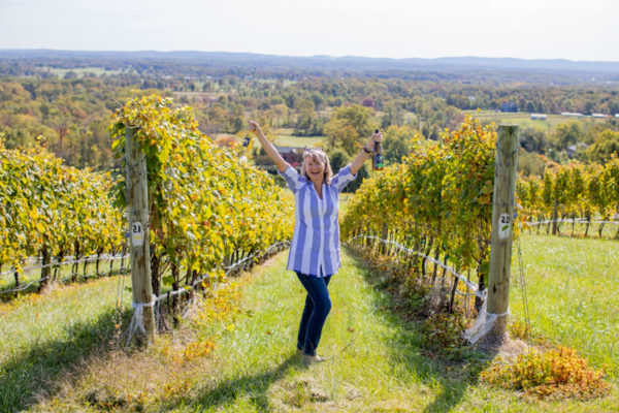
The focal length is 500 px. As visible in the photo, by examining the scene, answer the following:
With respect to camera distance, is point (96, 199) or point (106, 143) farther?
point (106, 143)

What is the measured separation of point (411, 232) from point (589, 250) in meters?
5.93

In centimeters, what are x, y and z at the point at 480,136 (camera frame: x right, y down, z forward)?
(175, -71, 507)

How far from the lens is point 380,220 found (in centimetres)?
1166

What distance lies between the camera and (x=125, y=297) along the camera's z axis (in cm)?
684

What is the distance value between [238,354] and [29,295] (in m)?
6.73

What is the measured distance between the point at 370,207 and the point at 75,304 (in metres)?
7.50

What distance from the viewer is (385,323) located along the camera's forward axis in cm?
548

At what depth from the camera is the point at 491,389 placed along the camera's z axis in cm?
375

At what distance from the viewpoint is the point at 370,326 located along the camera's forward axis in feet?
17.4

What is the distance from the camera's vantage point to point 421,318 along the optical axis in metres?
5.66

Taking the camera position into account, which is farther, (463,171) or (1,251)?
(1,251)

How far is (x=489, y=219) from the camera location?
4.97 m

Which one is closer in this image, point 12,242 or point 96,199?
point 12,242

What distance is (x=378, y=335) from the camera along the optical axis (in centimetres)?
503

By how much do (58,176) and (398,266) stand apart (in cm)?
649

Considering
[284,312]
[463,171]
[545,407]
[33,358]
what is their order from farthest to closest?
[284,312] > [463,171] > [33,358] > [545,407]

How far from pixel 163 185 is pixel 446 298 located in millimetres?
3403

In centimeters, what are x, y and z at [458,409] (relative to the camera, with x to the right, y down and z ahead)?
(104, 141, 346)

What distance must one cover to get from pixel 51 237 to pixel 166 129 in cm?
610

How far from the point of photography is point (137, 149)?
167 inches

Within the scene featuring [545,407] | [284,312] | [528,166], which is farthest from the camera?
[528,166]

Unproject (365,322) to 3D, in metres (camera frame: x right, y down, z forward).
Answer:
(0.62, 1.28, 5.47)
